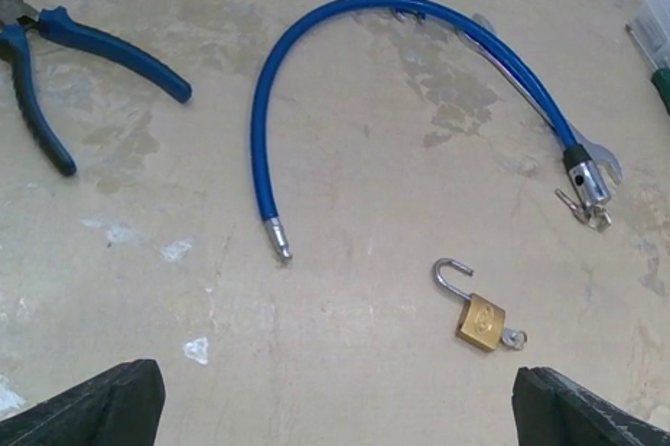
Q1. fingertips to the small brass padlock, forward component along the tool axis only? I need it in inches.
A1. 7.8 inches

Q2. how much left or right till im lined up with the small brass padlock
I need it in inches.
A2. 3.8 inches right

